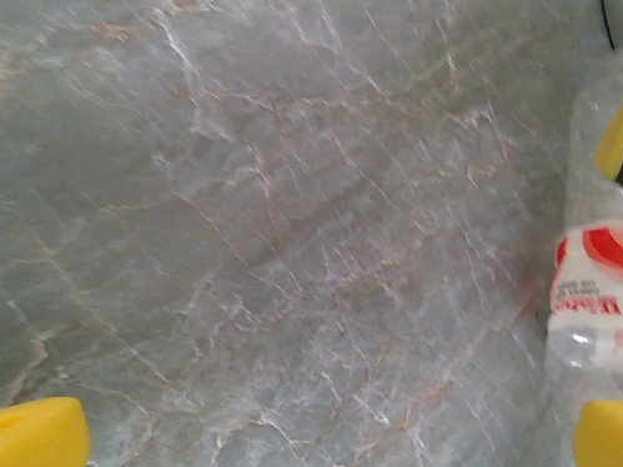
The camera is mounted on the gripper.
### Give me the range from the camera to point (231, 241). Answer in centimeters. A rough figure will do. Return JSON.
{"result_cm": 17}

### Is it point (84, 370) or point (269, 110) that's closer to the camera? Return JSON.
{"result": "point (84, 370)"}

### Distance from camera: which is greater, point (185, 44) or point (443, 64)? Return JSON.
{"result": "point (443, 64)"}

### Could you estimate how far point (552, 130) is from the camera, in centimeters? A rough figure will do. Return JSON.
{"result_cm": 27}

